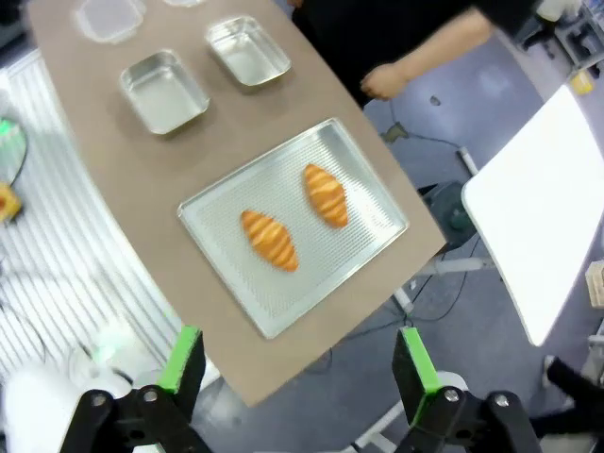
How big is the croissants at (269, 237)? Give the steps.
Real size ≈ 12.7 cm
Opposite edges: (255, 211), (287, 271)
Apparent size = sqrt((287 - 255)^2 + (271 - 211)^2) = 68 px
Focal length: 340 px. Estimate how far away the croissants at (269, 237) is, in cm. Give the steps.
Depth = focal length * real size / apparent size = 340 * 12.7 / 68 = 63.5 cm
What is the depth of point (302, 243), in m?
0.68
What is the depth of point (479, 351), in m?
1.88
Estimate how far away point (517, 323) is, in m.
2.02
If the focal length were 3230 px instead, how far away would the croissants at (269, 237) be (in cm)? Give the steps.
Depth = focal length * real size / apparent size = 3230 * 12.7 / 68 = 603.2 cm
